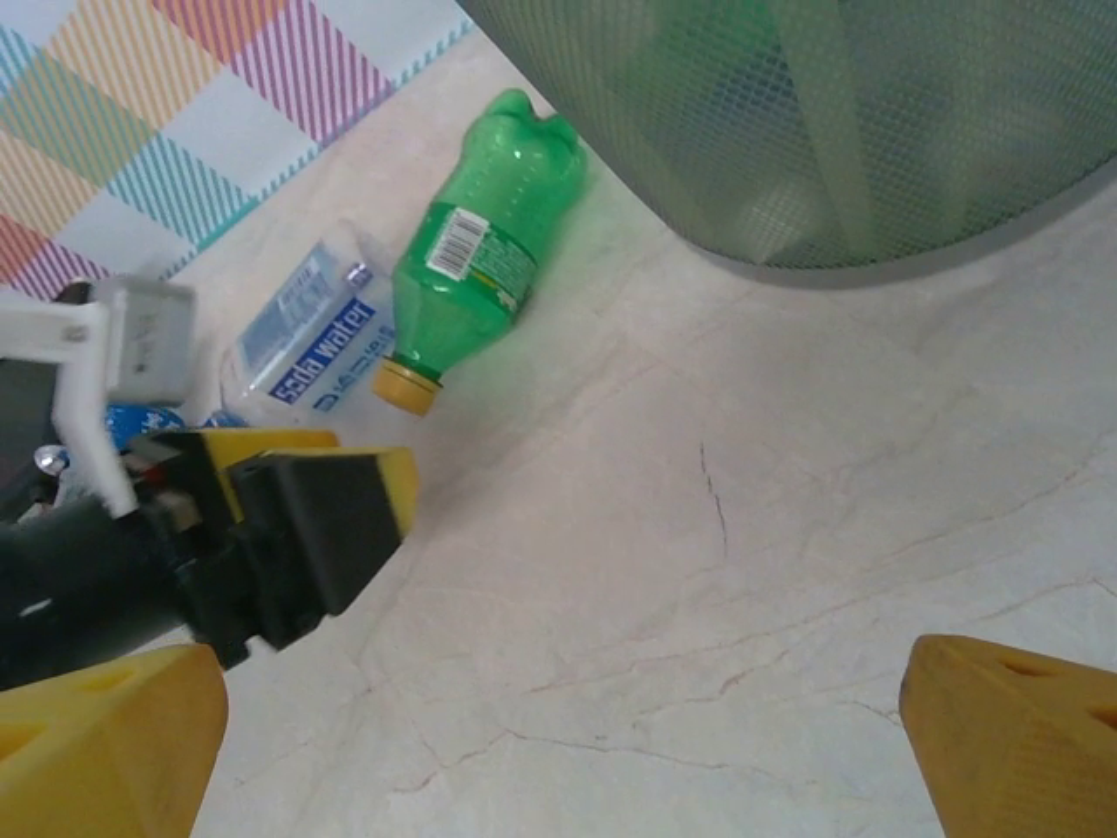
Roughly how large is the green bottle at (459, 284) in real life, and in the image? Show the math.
Actual span ≈ 15.5 cm
Endpoints: (396, 405), (546, 119)
Span in the image = √((546 − 396)² + (405 − 119)²) = 323 px
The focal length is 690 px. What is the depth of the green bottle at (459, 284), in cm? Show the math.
Depth = focal length × actual span ÷ span in the image = 690 × 15.5 ÷ 323 = 33.1 cm
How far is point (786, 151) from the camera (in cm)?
19.5
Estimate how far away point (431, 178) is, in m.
0.444
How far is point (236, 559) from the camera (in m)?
0.222
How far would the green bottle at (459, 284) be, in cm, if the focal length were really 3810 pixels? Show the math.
Depth = focal length × actual span ÷ span in the image = 3810 × 15.5 ÷ 323 = 182.8 cm
